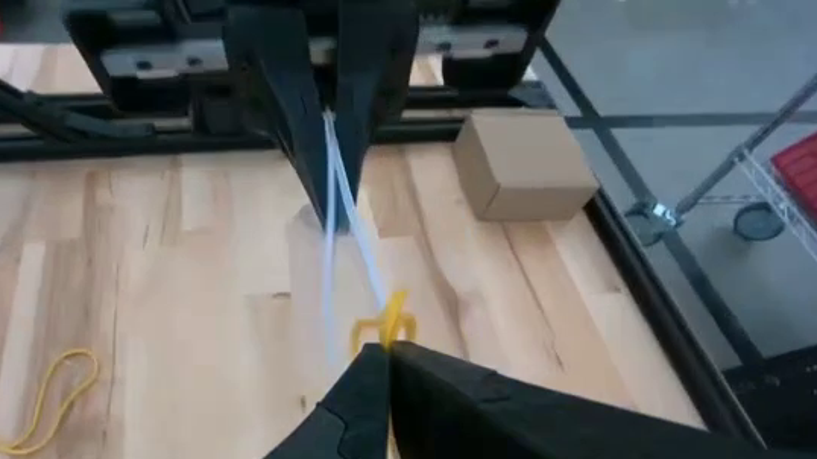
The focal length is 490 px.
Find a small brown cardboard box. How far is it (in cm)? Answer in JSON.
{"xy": [527, 181], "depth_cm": 45.8}
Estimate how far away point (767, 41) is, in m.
2.27
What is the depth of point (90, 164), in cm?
46.9
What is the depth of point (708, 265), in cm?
144.8
